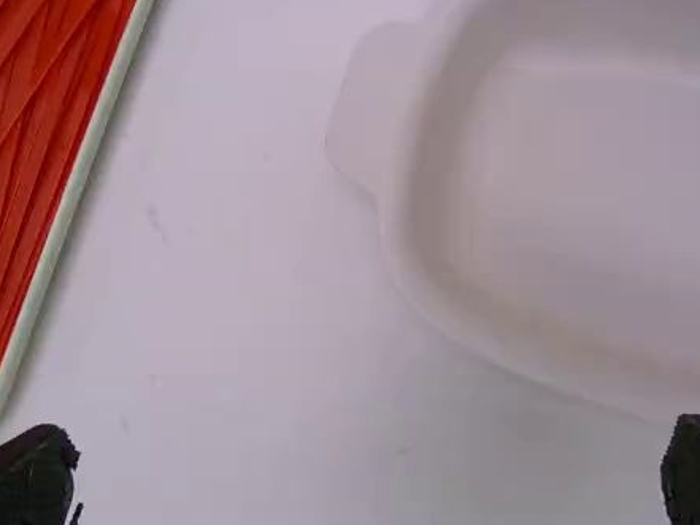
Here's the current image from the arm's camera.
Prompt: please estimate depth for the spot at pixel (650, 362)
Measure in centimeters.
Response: 21 centimeters

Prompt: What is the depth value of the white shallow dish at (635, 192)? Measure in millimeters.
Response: 224 millimeters

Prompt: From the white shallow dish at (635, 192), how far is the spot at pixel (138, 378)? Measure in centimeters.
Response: 20 centimeters

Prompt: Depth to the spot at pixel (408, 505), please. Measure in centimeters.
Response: 23 centimeters

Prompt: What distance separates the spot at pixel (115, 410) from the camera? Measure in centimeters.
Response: 25 centimeters

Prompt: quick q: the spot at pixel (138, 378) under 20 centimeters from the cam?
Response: no

